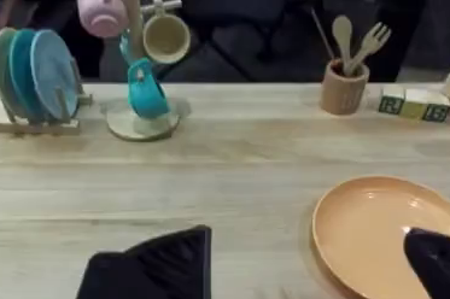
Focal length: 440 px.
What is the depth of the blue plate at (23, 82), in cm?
53.0
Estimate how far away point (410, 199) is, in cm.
52.3
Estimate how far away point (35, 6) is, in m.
1.18
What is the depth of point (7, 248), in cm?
48.1
